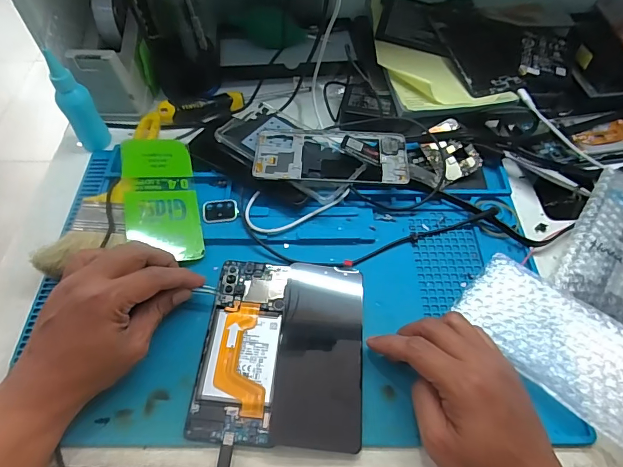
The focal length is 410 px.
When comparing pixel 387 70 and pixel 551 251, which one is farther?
pixel 387 70

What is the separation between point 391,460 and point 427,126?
1.110 feet

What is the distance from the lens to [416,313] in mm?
383

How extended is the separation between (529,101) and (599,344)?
0.949 feet

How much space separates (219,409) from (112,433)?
0.09 m

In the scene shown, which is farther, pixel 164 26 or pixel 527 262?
pixel 164 26

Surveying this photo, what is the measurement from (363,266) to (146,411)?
0.750 feet

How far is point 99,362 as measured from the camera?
0.981 ft

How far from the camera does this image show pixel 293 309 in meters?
0.81

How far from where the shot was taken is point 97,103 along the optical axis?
48.5 centimetres

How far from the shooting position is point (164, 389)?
0.34 m

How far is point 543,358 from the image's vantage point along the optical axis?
0.34m

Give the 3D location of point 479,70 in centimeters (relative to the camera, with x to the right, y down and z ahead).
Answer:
(20.3, -19.7, 50.3)

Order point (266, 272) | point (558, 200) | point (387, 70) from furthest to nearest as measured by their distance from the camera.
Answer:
point (387, 70) → point (558, 200) → point (266, 272)

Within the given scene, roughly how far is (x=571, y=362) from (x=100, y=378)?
0.37m

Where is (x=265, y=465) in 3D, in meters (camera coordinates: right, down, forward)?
(-0.035, 0.178, 0.317)

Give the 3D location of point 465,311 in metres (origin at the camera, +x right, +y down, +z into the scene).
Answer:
(0.139, 0.070, 0.374)

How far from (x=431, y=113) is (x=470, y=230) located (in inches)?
5.55

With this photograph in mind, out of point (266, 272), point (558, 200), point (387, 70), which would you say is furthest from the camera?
point (387, 70)

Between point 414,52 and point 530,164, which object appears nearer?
point 530,164

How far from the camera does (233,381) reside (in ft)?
1.10

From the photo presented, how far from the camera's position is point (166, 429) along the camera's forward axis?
32.4 centimetres

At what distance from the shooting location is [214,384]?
33.7 cm
